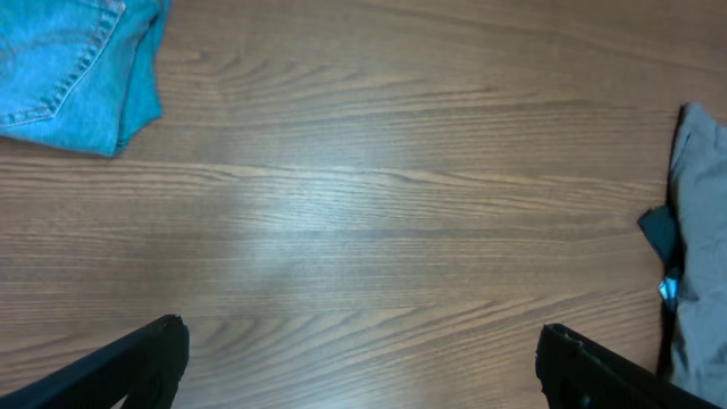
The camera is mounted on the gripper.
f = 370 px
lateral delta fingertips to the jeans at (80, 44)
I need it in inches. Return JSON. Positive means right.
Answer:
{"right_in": -9.7}
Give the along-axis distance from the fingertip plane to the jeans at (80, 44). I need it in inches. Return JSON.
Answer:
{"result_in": 10.7}
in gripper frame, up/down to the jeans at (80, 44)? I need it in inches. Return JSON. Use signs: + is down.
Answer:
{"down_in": -2.3}
